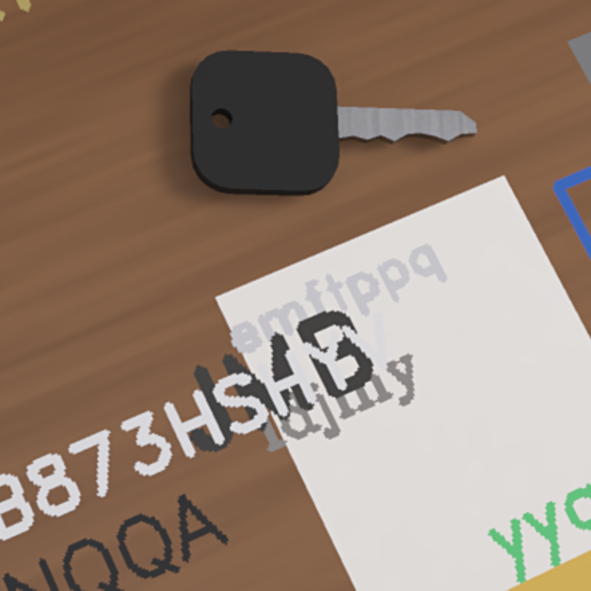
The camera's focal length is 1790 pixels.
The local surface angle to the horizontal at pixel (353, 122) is 0°.
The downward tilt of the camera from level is 70°.
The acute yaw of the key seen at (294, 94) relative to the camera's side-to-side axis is 2°.
